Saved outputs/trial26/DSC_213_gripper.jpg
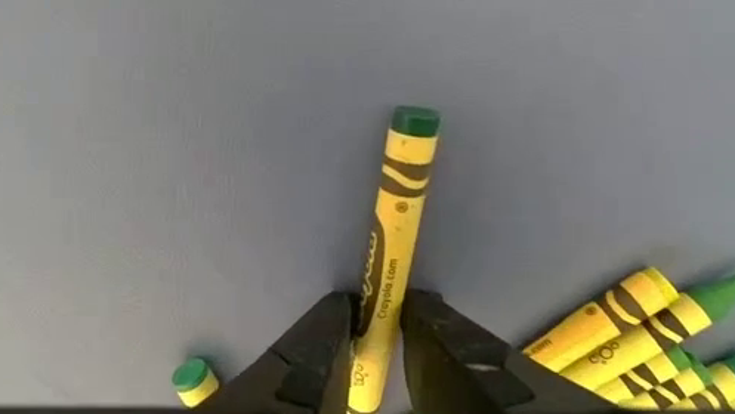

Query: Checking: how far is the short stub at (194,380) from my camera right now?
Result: about 0.095 m
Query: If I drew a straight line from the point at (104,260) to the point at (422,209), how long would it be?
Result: about 0.059 m
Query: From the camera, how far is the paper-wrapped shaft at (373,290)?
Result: about 0.090 m
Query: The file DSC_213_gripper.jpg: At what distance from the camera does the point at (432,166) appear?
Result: about 0.084 m
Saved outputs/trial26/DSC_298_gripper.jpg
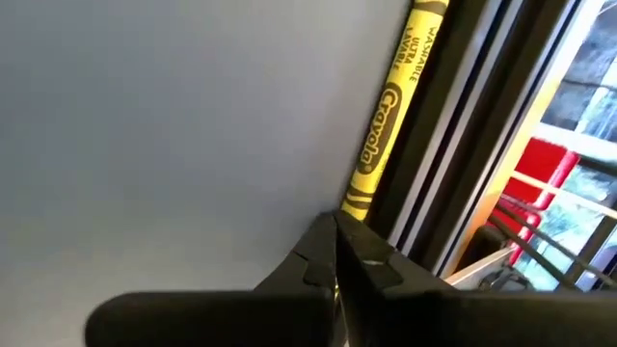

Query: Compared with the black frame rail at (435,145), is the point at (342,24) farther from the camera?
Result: no
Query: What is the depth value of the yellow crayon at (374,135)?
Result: about 0.100 m
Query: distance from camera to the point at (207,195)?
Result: about 0.075 m
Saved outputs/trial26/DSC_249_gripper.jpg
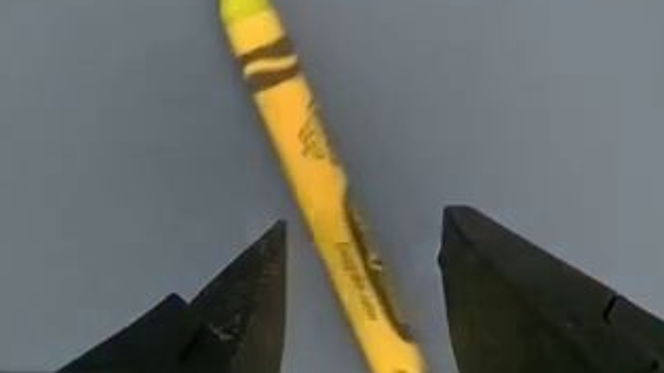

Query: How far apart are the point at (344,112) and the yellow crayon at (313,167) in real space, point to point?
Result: about 0.012 m
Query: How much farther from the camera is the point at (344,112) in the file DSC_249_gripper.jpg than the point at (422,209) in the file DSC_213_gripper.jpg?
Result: 0.031 m
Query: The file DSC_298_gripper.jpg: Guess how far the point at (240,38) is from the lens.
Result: about 0.065 m
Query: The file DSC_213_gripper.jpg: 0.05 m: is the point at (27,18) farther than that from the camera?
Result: yes
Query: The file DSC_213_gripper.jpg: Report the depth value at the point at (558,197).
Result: about 0.090 m
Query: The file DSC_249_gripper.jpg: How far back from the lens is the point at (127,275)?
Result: about 0.113 m
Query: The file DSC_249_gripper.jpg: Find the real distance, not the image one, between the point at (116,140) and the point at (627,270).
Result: about 0.095 m
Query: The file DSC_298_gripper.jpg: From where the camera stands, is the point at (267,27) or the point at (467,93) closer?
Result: the point at (267,27)
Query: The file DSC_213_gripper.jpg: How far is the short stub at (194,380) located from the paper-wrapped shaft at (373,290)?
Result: about 0.042 m
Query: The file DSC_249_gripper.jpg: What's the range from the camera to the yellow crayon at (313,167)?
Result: about 0.110 m
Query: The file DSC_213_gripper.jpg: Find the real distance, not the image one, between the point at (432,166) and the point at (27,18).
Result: about 0.066 m
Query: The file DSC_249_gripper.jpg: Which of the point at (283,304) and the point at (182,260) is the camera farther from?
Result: the point at (182,260)
